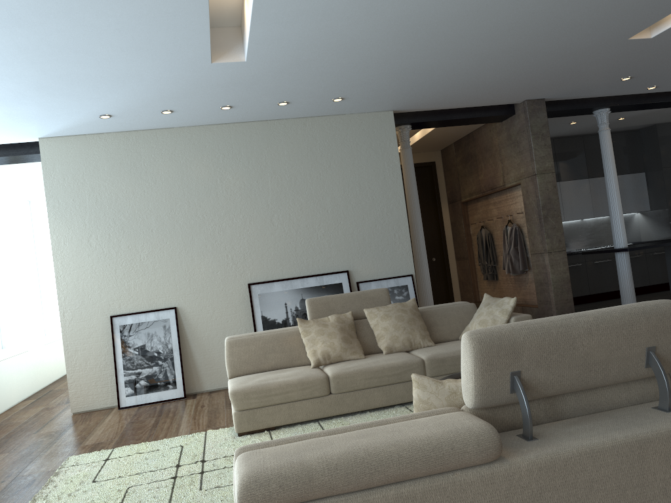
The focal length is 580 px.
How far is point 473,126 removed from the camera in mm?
8607

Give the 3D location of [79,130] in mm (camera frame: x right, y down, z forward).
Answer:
(-2723, -1293, 6183)

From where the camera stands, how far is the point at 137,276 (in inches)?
252

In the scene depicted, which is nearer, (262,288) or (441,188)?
(262,288)

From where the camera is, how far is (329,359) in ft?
16.0

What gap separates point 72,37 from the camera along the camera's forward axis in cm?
399

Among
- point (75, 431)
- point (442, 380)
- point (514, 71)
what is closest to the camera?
point (442, 380)

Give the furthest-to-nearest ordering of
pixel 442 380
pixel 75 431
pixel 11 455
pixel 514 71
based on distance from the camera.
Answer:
pixel 514 71 → pixel 75 431 → pixel 11 455 → pixel 442 380

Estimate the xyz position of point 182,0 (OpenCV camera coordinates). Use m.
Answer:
(-0.97, -1.59, 3.68)

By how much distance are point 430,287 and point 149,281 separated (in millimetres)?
3459

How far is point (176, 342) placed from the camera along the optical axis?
6.37 metres

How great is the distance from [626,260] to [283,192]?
4885 mm

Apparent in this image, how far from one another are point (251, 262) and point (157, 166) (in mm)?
1499

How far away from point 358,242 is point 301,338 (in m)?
2.08

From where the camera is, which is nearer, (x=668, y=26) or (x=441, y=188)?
(x=668, y=26)

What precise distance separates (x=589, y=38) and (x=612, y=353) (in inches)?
174

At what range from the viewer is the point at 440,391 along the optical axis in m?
2.00

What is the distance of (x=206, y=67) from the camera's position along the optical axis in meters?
4.86

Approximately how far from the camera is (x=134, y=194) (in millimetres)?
6442

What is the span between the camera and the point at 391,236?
699 cm

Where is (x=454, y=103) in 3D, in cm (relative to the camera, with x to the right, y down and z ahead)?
(146, -182, 712)

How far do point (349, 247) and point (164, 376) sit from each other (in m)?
2.53

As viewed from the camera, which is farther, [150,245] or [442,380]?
[150,245]
